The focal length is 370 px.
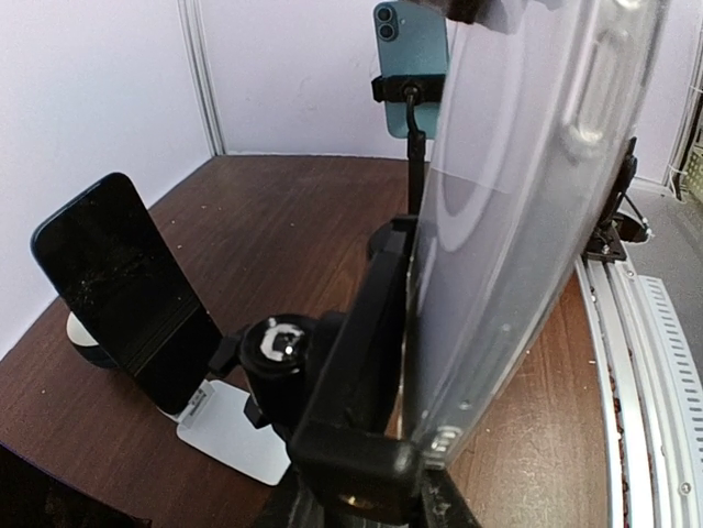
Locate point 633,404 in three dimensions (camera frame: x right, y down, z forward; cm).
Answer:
(25.0, 11.8, 26.3)

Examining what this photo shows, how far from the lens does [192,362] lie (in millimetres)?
227

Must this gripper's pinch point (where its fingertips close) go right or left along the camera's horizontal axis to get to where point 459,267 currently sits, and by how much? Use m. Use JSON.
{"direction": "right", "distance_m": 0.017}

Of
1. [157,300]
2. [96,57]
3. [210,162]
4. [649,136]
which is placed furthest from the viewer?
[210,162]

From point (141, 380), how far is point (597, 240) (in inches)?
20.49

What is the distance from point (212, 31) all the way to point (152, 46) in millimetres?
146

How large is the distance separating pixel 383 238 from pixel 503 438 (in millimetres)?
273

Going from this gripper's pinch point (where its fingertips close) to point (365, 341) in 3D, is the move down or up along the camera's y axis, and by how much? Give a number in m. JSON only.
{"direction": "up", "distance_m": 0.039}

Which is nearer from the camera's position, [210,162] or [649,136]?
[649,136]

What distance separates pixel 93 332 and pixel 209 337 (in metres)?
0.090

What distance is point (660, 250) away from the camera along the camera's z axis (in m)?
0.418

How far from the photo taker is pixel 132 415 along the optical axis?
0.952ft

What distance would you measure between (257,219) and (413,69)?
32.0 centimetres

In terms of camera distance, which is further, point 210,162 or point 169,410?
point 210,162

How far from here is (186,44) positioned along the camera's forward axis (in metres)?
0.642

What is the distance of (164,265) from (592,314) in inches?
15.94

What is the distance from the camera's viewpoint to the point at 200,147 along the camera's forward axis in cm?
76.8

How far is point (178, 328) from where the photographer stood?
8.54 inches

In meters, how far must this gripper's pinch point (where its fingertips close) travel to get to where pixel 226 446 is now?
0.221

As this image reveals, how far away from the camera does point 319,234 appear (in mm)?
491

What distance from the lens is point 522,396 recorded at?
0.947 feet

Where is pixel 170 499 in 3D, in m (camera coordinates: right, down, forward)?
(-0.152, 0.179, 0.231)

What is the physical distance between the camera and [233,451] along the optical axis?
261 millimetres

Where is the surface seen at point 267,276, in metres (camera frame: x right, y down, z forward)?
(-0.112, 0.001, 0.433)

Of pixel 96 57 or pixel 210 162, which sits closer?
pixel 96 57

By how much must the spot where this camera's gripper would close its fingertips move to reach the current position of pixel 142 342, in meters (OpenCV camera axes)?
(-0.131, -0.013, 0.097)

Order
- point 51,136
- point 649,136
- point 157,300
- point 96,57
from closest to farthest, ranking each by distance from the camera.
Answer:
point 157,300, point 51,136, point 96,57, point 649,136
